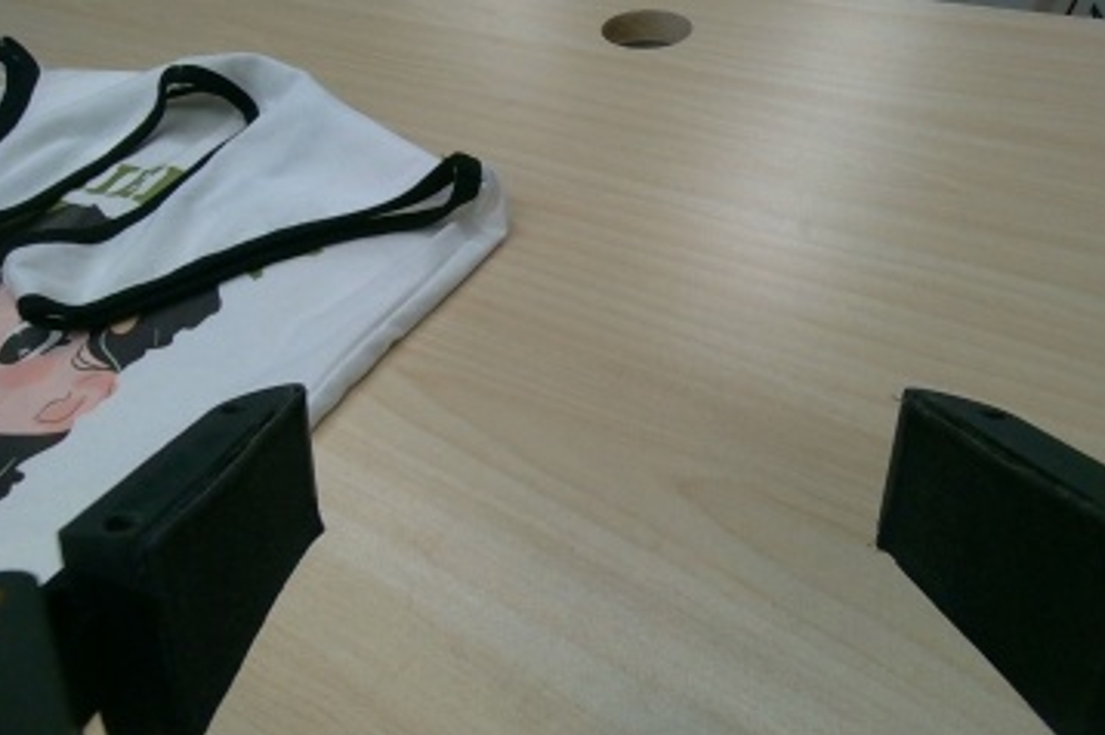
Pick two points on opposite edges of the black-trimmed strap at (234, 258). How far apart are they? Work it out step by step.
Real size ≈ 16.9 cm
Edges: (36, 324), (482, 177)
Size in the image = sqrt((482 - 36)^2 + (324 - 177)^2) = 470 px
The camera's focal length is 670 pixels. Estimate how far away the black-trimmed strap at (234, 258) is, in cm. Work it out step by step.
Depth = focal length * real size / size in the image = 670 * 16.9 / 470 = 24.1 cm
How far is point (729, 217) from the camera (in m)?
0.260
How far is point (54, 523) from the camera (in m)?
0.192
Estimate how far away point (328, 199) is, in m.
0.281
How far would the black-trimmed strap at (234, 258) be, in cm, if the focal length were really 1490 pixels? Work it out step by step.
Depth = focal length * real size / size in the image = 1490 * 16.9 / 470 = 53.6 cm
